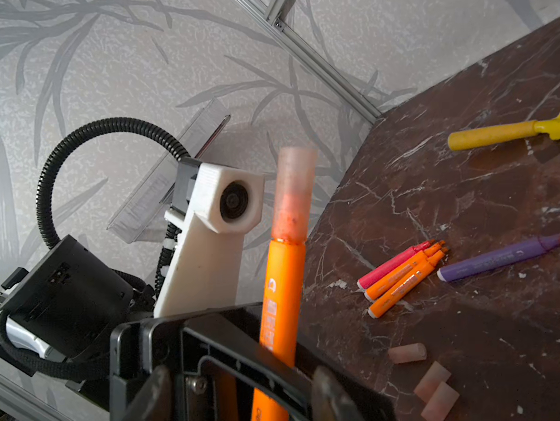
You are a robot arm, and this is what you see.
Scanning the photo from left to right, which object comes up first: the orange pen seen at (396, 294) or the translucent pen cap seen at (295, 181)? The translucent pen cap.
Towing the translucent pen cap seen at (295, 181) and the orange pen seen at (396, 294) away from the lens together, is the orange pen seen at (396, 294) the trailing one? No.
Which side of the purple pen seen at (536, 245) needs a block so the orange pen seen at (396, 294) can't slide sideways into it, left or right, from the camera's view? Left.
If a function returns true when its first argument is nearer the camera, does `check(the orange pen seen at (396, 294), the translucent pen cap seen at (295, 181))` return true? No.
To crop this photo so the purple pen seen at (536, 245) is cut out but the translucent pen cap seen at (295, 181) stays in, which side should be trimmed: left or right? Right.
